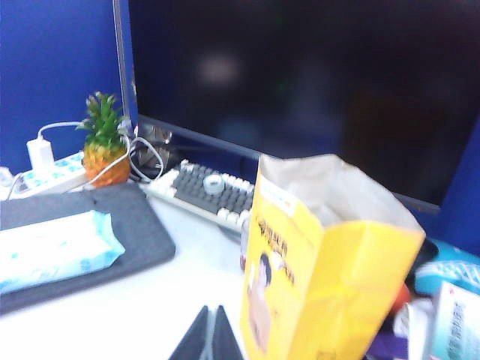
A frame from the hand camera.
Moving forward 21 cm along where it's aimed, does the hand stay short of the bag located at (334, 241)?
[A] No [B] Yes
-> A
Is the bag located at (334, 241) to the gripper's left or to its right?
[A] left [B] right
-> B
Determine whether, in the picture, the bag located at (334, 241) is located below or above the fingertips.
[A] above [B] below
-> A
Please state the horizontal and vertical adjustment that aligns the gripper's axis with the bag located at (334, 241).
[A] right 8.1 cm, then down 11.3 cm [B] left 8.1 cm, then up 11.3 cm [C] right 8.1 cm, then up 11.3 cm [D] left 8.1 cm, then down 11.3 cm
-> A
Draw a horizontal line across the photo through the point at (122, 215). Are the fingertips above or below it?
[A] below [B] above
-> A
